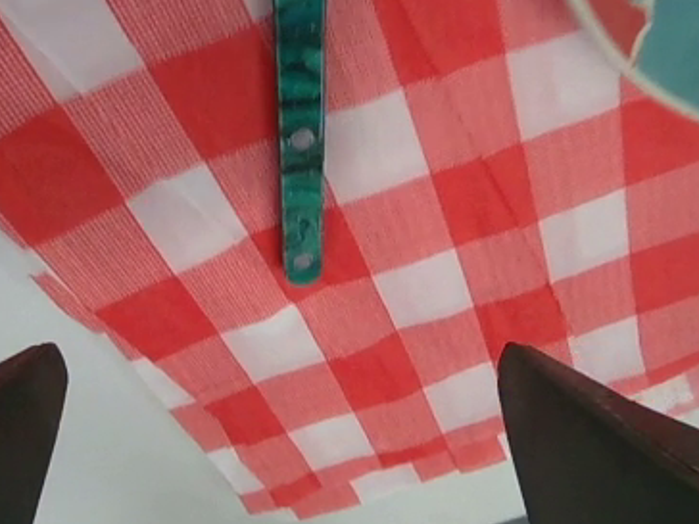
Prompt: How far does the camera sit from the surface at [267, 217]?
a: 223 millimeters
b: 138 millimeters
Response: a

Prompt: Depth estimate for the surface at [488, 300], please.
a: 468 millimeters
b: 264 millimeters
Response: b

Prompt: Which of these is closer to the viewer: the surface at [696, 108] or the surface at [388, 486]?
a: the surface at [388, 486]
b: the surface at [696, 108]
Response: b

